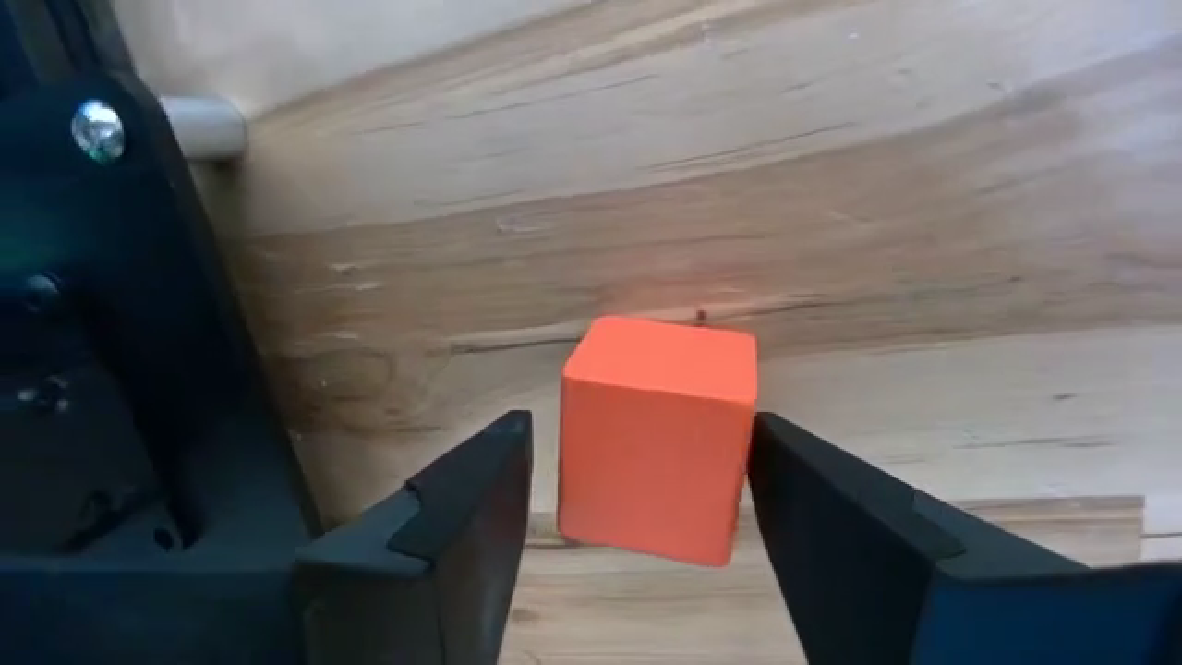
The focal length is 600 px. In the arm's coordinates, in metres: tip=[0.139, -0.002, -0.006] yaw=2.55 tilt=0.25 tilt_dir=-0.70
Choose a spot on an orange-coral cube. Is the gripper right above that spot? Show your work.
Orange-coral cube: pixel (658, 435)
Going straight down, the gripper lands at: (650, 442)
Offset right in the picture ≈ 0.004 m
Offset up in the picture ≈ 0.009 m
Picture right, in the arm's axes = (cos(yaw), sin(yaw)) = (cos(2.55), sin(2.55)) = (-0.830, 0.558)
Picture up, in the arm's axes = (-sin(yaw), cos(yaw)) = (-0.558, -0.830)
Move = offset right * picture right + offset up * picture up = 0.004 * (-0.830, 0.558) + 0.009 * (-0.558, -0.830) = (-0.008, -0.005) m
Target = tip + move = (0.139, -0.002) + (-0.008, -0.005) = (0.131, -0.007) m
Distance to move = sqrt((-0.008)^2 + (-0.005)^2) = 0.009 m
Lined up (within 0.02 m)? 0.009 < 0.02, so yes
